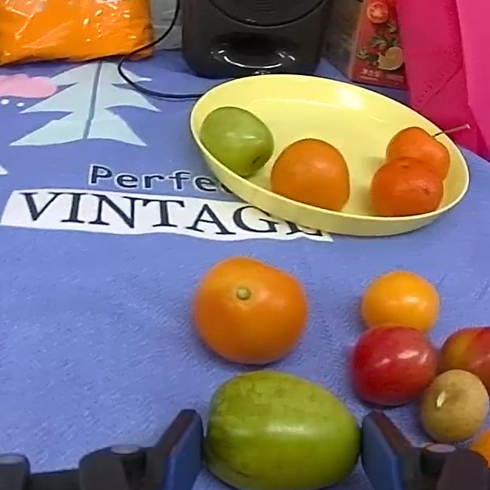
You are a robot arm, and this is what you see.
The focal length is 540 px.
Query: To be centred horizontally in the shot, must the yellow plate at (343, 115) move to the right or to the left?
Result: Left
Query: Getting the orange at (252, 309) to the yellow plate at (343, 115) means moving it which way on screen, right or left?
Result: Right
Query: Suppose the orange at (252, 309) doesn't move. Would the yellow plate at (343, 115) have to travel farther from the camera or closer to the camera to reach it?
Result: Closer
